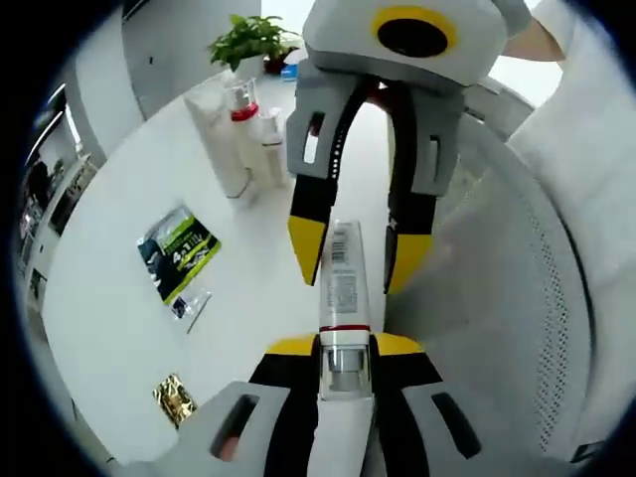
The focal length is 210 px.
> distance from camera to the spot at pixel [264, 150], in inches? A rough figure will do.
9 in
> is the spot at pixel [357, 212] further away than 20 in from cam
no
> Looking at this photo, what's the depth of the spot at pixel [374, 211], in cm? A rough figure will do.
29 cm
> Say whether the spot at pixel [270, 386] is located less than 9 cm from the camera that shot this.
yes
